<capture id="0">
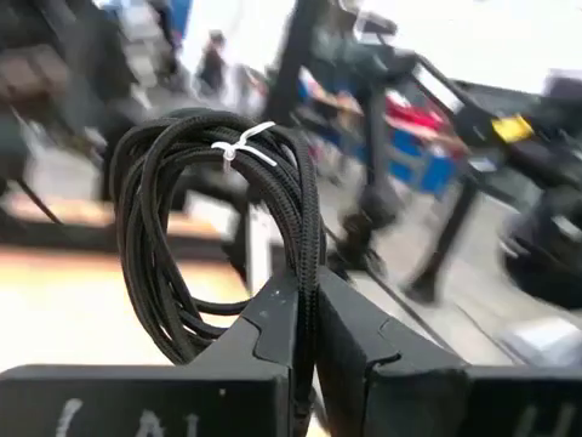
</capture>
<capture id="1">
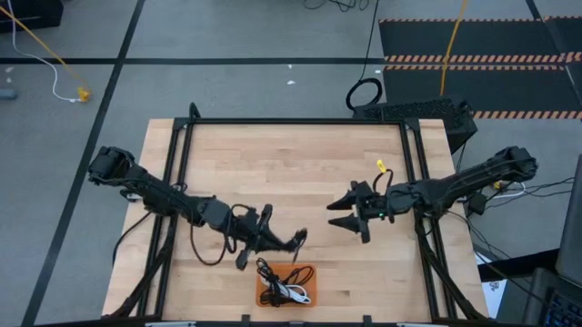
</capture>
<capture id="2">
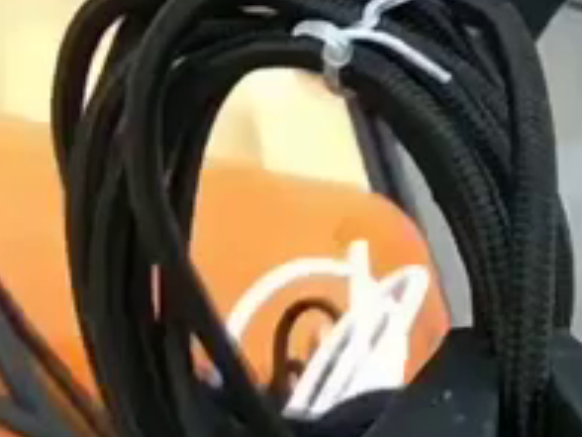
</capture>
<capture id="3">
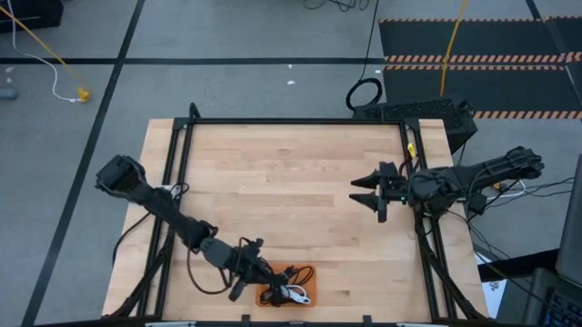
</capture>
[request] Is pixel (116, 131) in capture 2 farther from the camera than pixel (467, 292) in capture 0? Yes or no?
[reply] no
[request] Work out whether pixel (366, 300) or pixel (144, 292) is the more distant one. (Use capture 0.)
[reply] pixel (144, 292)
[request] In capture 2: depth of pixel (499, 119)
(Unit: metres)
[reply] 0.108
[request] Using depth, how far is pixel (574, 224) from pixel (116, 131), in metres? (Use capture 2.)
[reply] 1.930
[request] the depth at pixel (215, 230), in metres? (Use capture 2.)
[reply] 0.248
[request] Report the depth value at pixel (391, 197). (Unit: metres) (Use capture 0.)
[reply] 0.699
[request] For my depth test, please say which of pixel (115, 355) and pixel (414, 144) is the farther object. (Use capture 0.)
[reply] pixel (414, 144)
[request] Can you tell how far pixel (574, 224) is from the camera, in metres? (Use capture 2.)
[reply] 1.953
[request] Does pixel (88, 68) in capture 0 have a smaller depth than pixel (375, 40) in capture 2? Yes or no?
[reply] no
